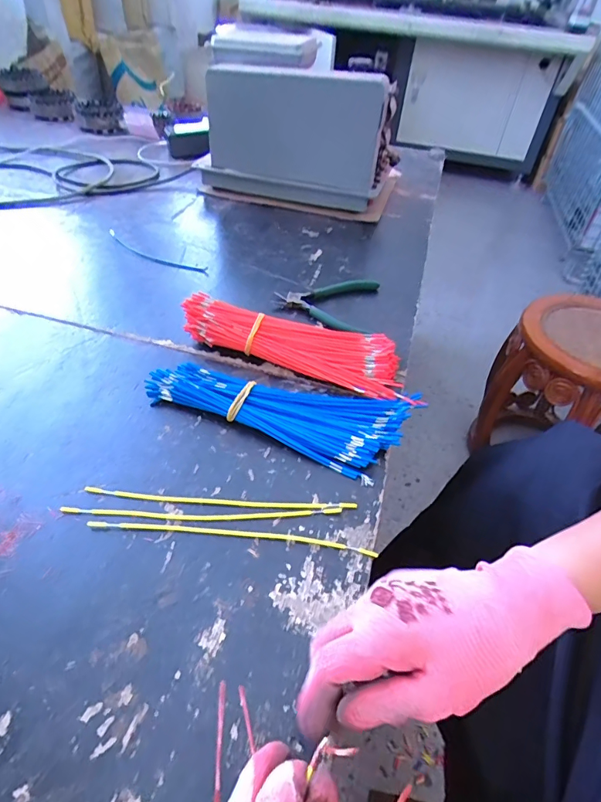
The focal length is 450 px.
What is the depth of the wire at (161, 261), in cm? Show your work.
Edges: (109, 233), (207, 274)
Physical size ≈ 16.3 cm
Size in the image = √((207 − 109)² + (274 − 233)²) = 106 px
Depth = focal length × physical size / size in the image = 450 × 16.3 / 106 = 69.2 cm
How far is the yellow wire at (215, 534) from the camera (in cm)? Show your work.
Edges: (89, 521), (370, 550)
Physical size ≈ 22.6 cm
Size in the image = √((370 − 89)² + (550 − 521)²) = 282 px
Depth = focal length × physical size / size in the image = 450 × 22.6 / 282 = 36.1 cm
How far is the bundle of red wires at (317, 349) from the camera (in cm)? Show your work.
Edges: (185, 322), (398, 371)
Physical size ≈ 24.6 cm
Size in the image = √((398 − 185)² + (371 − 322)²) = 219 px
Depth = focal length × physical size / size in the image = 450 × 24.6 / 219 = 50.5 cm
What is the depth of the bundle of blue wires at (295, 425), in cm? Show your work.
Edges: (146, 392), (401, 438)
Physical size ≈ 26.3 cm
Size in the image = √((401 − 146)² + (438 − 392)²) = 259 px
Depth = focal length × physical size / size in the image = 450 × 26.3 / 259 = 45.7 cm
